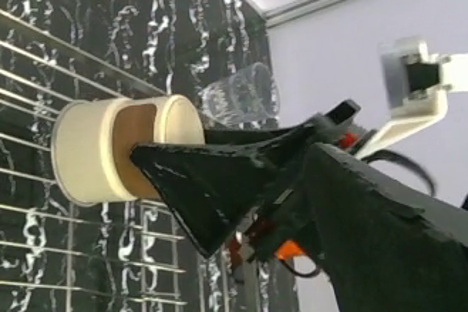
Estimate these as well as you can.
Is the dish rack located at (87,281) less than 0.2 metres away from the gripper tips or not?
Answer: No
